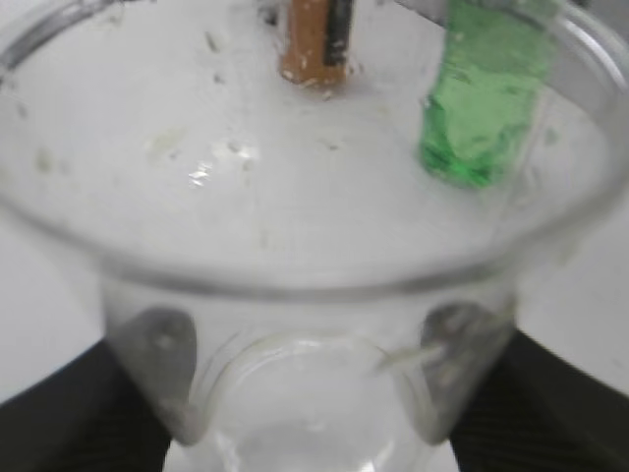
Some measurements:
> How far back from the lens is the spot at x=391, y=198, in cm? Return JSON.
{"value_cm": 24.9}
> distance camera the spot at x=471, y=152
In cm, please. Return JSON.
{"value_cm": 25.4}
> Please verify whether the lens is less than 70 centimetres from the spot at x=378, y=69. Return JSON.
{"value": true}
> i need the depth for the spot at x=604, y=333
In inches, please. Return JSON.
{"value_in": 7.5}
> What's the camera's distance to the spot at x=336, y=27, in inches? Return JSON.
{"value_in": 12.5}
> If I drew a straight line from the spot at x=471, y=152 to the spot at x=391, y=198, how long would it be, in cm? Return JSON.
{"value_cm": 4.9}
